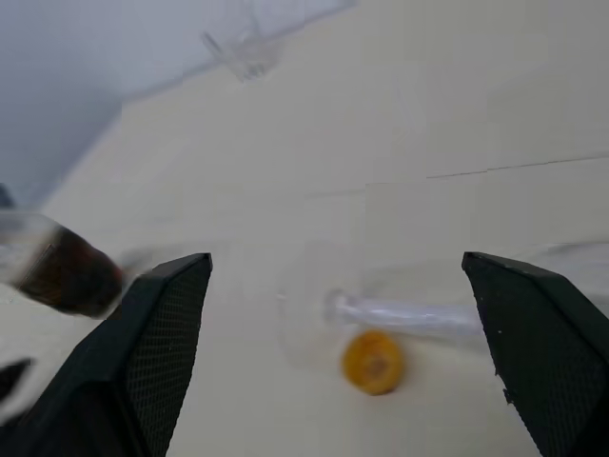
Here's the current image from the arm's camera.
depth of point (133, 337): 0.061 m
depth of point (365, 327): 0.215 m
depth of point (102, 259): 0.367 m
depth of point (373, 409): 0.187 m
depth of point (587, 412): 0.061 m
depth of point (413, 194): 0.263 m
